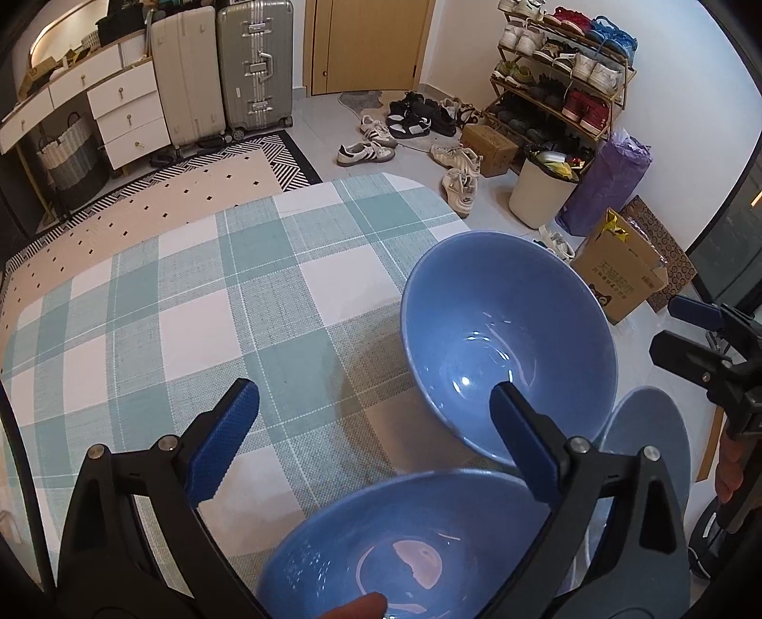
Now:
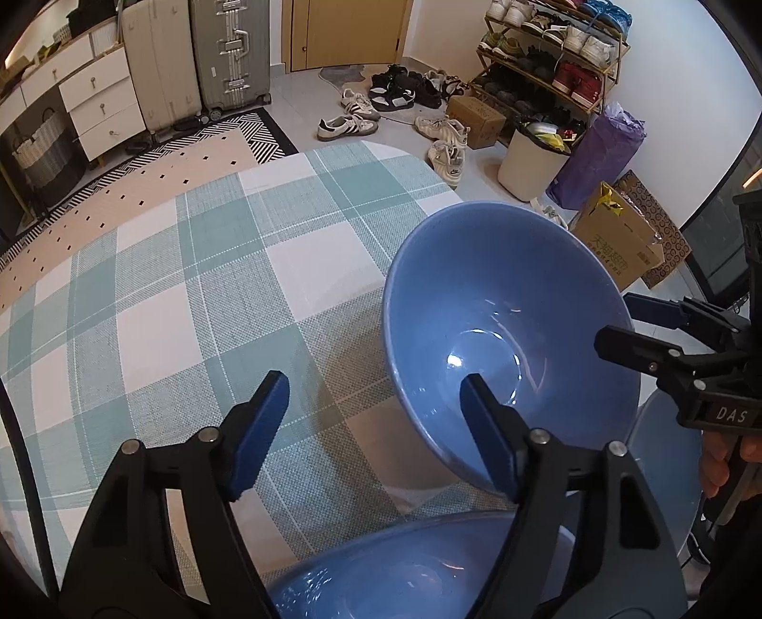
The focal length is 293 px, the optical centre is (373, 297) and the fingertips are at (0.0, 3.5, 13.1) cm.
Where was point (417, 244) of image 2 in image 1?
[428, 266]
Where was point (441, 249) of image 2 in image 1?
[447, 270]
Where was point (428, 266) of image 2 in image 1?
[437, 283]
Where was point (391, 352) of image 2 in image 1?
[409, 353]
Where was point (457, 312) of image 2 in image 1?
[462, 321]
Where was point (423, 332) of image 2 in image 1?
[432, 336]
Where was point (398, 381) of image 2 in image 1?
[418, 378]
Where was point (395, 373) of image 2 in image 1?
[414, 371]
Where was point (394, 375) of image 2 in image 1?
[412, 373]
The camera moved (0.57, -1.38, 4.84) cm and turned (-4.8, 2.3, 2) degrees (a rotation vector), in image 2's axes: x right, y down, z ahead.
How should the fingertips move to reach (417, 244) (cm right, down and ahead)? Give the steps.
In image 1: (428, 266)
Lens distortion: small
Without the rotation = (428, 266) rotated by (4.8, -2.3, -2) degrees = (415, 239)
Shift in y = 239 - 244 = -5 px, too small to triangulate
Depth ≈ 17.1 cm
Right of the camera ≈ 2.7 cm
Down from the camera ≈ -3.2 cm
From the fingertips = (right, down, depth) - fingertips = (2.7, -3.2, 17.1) - (0.0, 3.5, 13.1) = (2.7, -6.7, 4.0) cm
Between the fingers? no
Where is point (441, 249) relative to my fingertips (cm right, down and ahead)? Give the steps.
In image 1: (447, 270)
Lens distortion: small
Without the rotation = (447, 270) rotated by (4.8, -2.3, -2) degrees = (434, 243)
Shift in x = 434 - 441 = -7 px, too small to triangulate
Depth ≈ 19.2 cm
Right of the camera ≈ 4.6 cm
Down from the camera ≈ -3.3 cm
From the fingertips = (right, down, depth) - fingertips = (4.6, -3.3, 19.2) - (0.0, 3.5, 13.1) = (4.6, -6.8, 6.1) cm
Between the fingers? no
